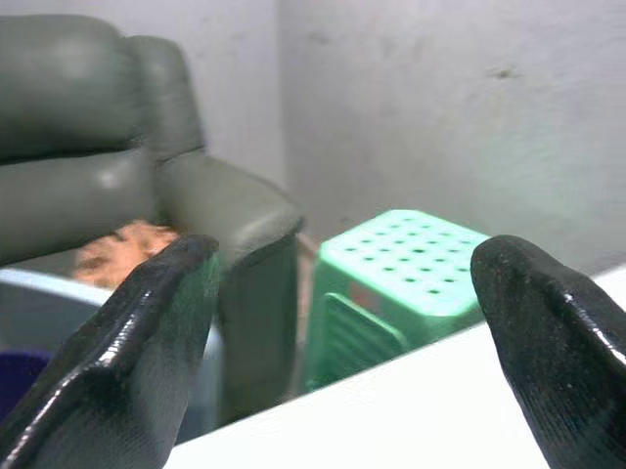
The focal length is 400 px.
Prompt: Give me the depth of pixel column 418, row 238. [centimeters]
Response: 68.0 cm

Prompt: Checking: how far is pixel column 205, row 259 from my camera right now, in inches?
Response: 3.5 in

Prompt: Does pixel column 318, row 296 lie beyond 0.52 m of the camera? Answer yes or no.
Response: Yes

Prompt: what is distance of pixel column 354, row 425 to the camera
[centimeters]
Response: 21.4 cm

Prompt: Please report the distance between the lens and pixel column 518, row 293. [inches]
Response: 3.1 in

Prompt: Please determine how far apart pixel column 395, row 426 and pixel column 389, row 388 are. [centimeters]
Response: 2.5 cm

